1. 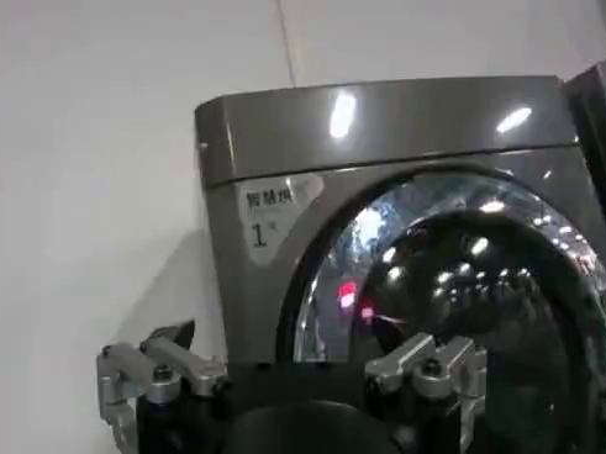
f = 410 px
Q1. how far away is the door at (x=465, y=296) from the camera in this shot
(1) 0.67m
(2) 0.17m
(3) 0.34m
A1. (1)

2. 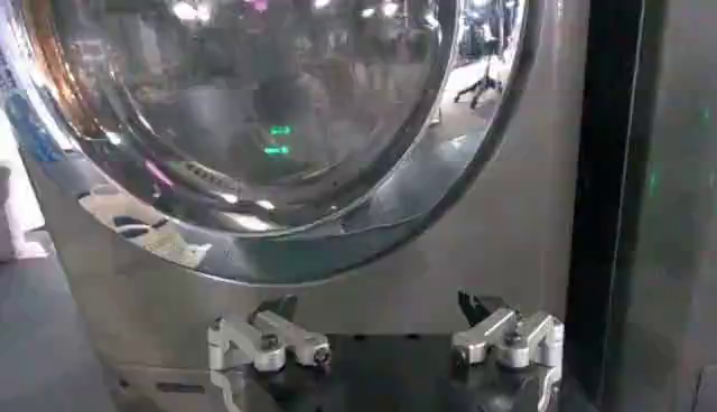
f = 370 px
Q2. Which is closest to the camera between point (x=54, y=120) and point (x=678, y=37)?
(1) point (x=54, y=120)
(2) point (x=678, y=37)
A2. (2)

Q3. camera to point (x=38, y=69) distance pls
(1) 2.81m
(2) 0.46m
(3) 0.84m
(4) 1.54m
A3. (2)

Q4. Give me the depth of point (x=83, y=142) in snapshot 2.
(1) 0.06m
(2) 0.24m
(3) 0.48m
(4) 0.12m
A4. (3)

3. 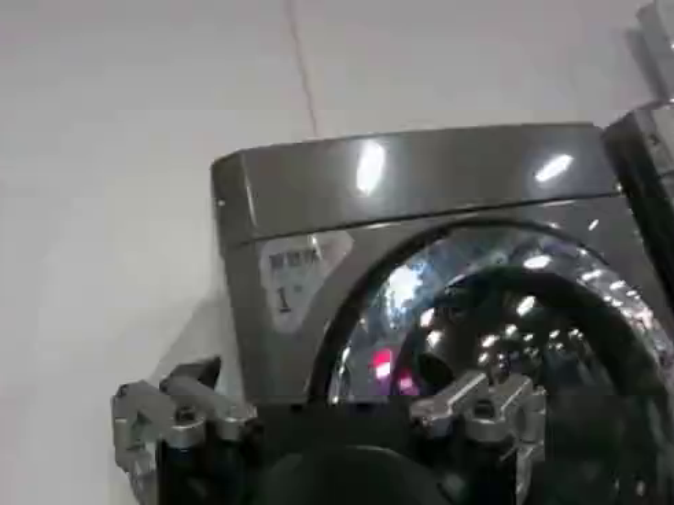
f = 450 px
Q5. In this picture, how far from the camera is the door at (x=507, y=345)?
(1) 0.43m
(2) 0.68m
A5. (2)

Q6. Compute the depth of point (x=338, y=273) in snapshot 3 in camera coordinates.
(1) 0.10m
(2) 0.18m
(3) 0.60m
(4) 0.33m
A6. (3)

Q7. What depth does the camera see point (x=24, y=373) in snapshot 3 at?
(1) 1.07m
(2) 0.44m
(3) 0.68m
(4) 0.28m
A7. (1)

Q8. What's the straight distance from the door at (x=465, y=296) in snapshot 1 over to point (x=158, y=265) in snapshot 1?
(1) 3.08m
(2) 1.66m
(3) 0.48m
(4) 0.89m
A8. (4)

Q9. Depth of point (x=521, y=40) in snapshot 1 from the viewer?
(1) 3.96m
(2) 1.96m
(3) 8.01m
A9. (2)

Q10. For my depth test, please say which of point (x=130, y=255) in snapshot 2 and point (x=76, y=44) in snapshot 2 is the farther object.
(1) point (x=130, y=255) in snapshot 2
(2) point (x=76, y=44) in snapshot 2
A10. (1)

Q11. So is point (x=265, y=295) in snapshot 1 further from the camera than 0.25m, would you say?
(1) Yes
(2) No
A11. (1)

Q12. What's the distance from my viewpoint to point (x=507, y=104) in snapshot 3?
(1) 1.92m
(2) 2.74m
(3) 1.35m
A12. (1)

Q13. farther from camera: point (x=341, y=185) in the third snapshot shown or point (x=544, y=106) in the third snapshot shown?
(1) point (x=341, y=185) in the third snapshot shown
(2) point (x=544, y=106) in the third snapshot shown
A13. (2)

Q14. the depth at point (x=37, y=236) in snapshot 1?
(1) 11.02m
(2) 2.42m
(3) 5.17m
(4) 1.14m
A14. (4)

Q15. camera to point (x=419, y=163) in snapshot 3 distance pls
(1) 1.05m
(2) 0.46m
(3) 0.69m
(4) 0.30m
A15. (3)

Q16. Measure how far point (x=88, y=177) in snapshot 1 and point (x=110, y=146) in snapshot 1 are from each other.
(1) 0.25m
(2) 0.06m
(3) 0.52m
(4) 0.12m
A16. (4)

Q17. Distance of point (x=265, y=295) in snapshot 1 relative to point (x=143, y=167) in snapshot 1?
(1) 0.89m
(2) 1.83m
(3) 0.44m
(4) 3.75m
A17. (1)

